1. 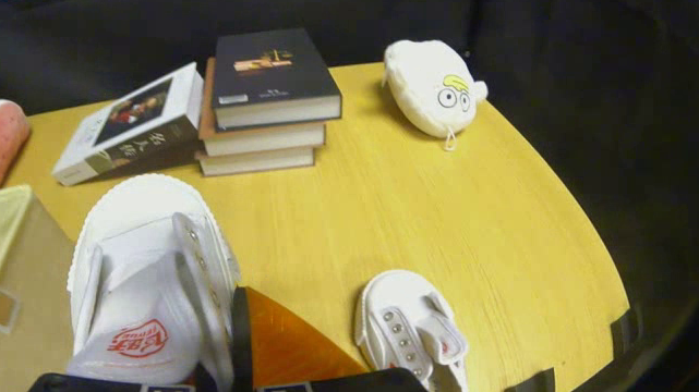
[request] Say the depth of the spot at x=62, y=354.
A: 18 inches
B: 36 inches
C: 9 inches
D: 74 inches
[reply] C
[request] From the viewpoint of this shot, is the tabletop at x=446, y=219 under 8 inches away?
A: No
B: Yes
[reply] A
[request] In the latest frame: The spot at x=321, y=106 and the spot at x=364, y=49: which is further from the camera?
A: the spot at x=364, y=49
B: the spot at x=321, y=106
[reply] A
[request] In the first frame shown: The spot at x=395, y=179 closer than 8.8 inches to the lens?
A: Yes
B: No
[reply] B
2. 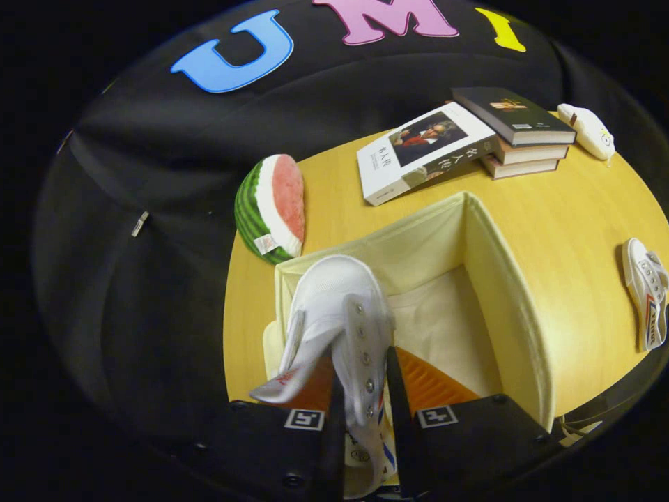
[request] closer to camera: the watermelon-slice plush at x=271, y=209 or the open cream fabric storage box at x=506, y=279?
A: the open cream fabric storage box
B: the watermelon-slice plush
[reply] A
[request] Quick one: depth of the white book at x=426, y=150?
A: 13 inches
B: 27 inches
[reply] A
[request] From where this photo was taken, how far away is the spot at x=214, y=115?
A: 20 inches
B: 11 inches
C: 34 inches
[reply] A
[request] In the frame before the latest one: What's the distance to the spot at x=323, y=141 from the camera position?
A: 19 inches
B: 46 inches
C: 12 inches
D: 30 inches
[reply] A
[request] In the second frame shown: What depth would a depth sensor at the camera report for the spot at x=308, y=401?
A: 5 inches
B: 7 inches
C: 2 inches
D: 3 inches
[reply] D
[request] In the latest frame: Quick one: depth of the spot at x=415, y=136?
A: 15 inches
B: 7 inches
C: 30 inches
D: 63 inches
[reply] A
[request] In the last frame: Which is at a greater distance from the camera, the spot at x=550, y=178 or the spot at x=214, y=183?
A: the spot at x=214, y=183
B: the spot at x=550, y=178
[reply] A
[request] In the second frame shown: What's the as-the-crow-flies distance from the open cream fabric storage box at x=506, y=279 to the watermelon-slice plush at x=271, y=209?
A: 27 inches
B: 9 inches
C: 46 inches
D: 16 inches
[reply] D
